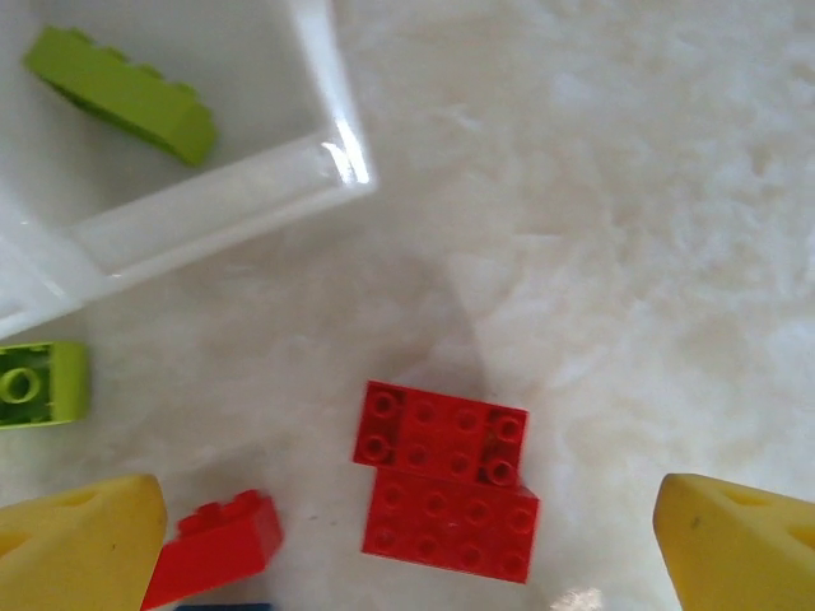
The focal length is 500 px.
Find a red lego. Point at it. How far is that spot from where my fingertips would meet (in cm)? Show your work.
Where the fingertips would meet: at (411, 500), depth ≈ 9.3 cm
Red lego: at (227, 541), depth ≈ 17.4 cm
Ahead = object depth − fingertip depth = 17.4 − 9.3 = 8.1 cm
Right of the fingertips ≈ -6.4 cm
Down from the fingertips ≈ 4.6 cm
Total distance = √(ahead² + right² + down²) = √(8.1² + (-6.4)² + 4.6²) = 11.3 cm
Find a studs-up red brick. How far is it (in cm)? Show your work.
Position in the image: (453, 508)
Opposite edges: (431, 566), (463, 398)
Span in pixels = √((463 − 431)² + (566 − 398)²) = 171 px
True span ≈ 6.3 cm
Depth = focal length × true span ÷ span in pixels = 500 × 6.3 ÷ 171 = 18.4 cm
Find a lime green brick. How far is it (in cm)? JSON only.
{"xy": [120, 92], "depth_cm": 18.7}
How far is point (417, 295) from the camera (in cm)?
21.7
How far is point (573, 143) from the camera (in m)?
0.225
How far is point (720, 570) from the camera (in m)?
0.076
